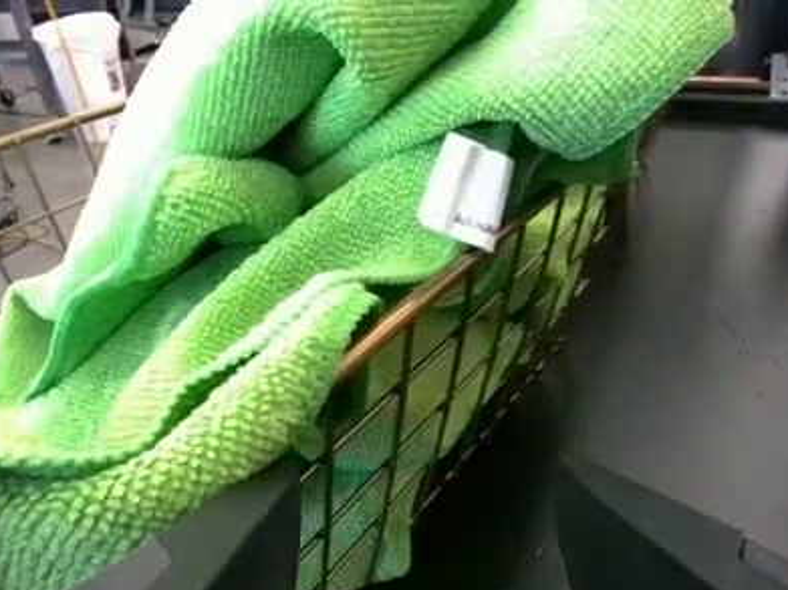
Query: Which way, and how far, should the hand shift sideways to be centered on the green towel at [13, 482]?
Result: That's 6.4 cm left.
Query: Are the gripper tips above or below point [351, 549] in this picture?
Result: In the picture, the gripper tips are above point [351, 549].
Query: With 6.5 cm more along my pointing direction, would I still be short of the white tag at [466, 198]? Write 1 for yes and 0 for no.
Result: 0
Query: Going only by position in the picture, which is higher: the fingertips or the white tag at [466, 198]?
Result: In the picture, the white tag at [466, 198] appears higher than the fingertips.
